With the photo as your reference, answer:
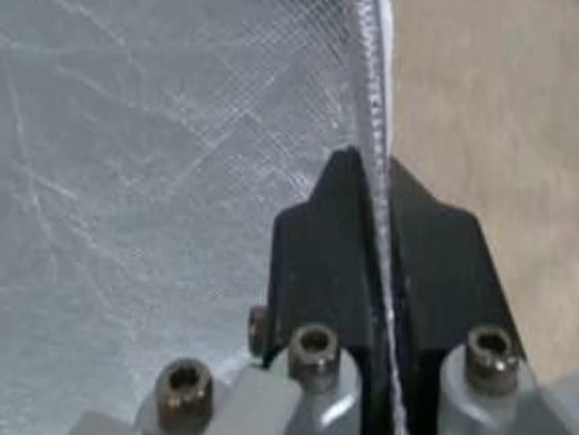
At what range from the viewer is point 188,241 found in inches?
7.02

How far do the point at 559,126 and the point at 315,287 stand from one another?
533 mm

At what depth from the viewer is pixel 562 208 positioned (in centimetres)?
51.8

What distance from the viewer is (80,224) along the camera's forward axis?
0.584ft

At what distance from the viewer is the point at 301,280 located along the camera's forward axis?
0.109 m

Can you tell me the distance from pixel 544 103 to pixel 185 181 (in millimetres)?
503

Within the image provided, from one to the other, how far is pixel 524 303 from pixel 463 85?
0.636 feet

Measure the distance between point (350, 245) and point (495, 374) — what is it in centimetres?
3.3

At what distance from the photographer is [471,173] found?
0.528m

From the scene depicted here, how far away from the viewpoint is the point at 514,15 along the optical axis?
0.682 metres

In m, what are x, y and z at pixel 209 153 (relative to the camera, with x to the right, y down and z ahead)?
(-0.020, -0.013, 0.171)

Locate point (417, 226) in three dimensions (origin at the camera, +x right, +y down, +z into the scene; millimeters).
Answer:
(23, 1, 117)

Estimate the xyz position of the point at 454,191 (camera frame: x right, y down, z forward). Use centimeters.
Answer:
(13.1, -1.6, 51.5)

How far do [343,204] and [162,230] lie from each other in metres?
0.070

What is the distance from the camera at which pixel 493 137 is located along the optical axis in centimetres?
55.7

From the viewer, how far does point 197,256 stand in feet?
0.587

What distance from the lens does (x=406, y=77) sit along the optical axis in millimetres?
592
